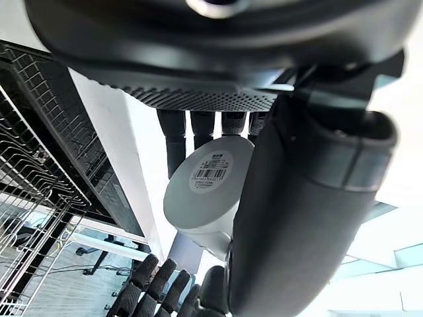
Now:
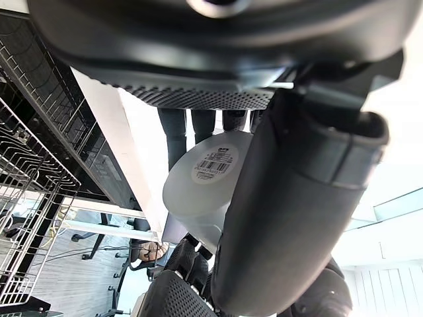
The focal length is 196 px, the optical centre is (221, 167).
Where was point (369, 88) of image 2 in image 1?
on the gripper
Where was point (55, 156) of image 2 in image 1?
[70, 177]
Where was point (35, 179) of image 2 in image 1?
[47, 197]
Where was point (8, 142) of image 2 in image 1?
[26, 160]
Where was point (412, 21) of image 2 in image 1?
on the gripper
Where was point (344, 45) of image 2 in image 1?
on the gripper
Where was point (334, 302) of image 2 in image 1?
out of view
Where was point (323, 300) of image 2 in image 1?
out of view
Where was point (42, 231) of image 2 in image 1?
[46, 249]
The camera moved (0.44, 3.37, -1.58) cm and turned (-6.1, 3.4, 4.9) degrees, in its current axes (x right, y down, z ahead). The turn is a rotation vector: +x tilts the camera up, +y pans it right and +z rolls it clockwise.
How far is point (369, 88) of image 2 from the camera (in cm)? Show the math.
In image 1: it moves with the camera, so can't triangulate
Depth ≈ 4.3 cm
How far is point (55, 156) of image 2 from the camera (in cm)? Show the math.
In image 1: (70, 177)
Lens distortion: small
With the camera's turn undone = (70, 177) rotated by (6.1, -3.4, -4.9) degrees = (52, 170)
Parallax in y = 170 - 156 = 14 px
Pixels from centre = 170 - 167 = 3 px
Depth = (focal length · move down - pixels from centre · move ahead) / parallax = (196 · 3.37 - 3 · (-1.58)) / 14 = (660.52 - (-4.74)) / 14 = 665.26 / 14 = 47.5 cm
